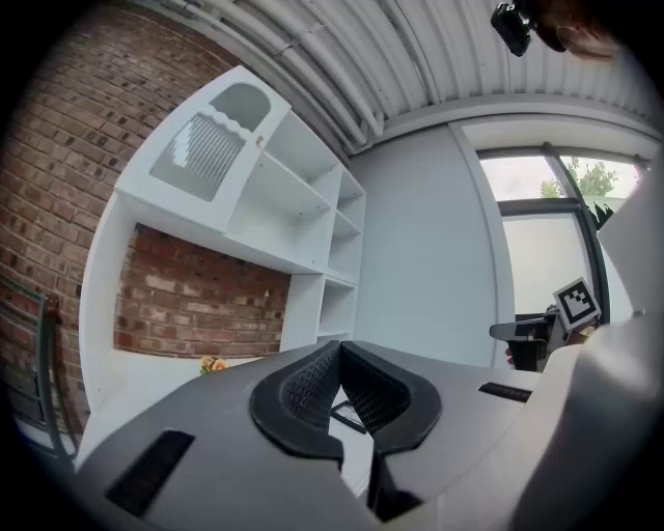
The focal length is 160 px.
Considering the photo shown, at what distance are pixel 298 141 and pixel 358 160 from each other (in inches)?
40.51

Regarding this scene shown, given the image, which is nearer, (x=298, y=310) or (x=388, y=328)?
(x=298, y=310)

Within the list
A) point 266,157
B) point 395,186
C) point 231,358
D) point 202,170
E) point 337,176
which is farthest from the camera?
point 395,186

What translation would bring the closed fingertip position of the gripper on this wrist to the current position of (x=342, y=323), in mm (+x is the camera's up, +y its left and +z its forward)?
(-276, -34, 741)

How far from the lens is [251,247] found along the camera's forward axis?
431 mm

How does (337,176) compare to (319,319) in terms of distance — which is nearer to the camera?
(319,319)

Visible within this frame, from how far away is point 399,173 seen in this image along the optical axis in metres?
1.14

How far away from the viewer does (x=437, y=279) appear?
2.650 ft

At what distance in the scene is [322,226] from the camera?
2.411ft

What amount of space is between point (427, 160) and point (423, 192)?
13.27 inches

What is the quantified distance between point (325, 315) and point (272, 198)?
0.72 m

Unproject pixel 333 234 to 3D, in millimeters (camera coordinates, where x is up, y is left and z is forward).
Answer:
(197, 12, 1031)

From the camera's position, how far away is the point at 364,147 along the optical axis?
124.0 cm

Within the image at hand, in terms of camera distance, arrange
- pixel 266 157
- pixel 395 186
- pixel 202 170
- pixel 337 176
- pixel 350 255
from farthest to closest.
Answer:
pixel 395 186 → pixel 350 255 → pixel 337 176 → pixel 266 157 → pixel 202 170

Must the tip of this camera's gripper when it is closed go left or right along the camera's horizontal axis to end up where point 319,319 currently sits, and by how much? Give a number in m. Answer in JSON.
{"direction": "left", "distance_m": 0.075}

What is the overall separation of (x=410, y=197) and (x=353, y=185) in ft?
1.44

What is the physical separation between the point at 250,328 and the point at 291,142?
0.97 metres

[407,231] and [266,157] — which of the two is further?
[407,231]

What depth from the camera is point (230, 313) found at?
0.63 m

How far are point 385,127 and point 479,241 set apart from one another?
1.31 metres

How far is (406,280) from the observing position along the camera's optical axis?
0.91m

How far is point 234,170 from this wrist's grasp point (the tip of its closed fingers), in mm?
502

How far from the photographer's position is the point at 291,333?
27.24 inches

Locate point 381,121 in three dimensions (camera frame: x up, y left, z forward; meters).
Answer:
(1.299, -0.417, 1.108)

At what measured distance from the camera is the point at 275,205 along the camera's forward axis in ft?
2.45

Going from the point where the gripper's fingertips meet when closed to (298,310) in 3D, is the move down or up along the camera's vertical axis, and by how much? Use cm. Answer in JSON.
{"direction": "down", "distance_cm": 16.1}

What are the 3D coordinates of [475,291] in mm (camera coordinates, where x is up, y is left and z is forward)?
(-146, -745, 667)
